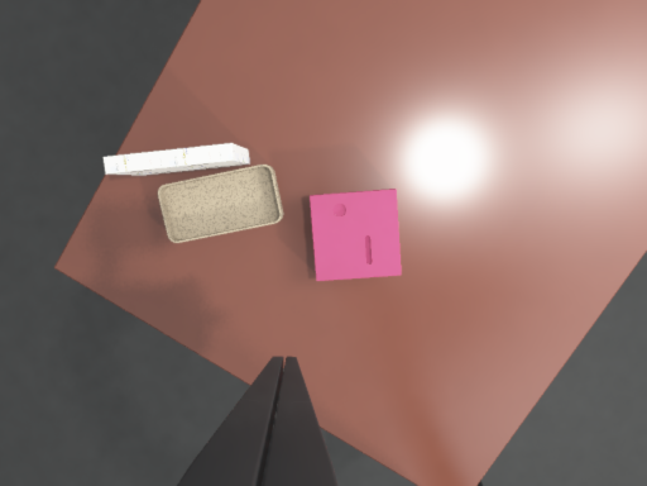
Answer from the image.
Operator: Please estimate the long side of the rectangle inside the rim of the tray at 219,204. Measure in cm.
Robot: about 12.4 centimeters
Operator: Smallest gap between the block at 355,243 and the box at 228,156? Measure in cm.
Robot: about 7.6 centimeters
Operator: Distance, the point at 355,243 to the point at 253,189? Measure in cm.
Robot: about 13.1 centimeters
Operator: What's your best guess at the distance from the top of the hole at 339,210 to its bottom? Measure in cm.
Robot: about 0.3 centimeters
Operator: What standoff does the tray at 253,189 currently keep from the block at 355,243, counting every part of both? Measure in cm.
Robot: about 3.3 centimeters
